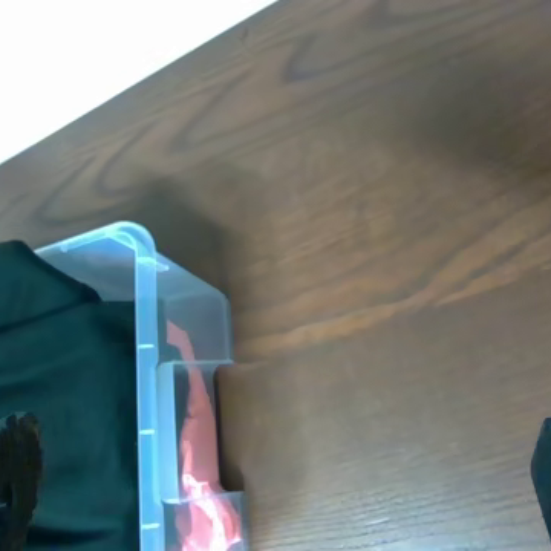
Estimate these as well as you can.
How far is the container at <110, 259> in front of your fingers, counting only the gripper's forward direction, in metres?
0.276
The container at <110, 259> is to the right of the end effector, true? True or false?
false
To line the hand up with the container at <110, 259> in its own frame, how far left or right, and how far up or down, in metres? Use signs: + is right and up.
-0.137, -0.076
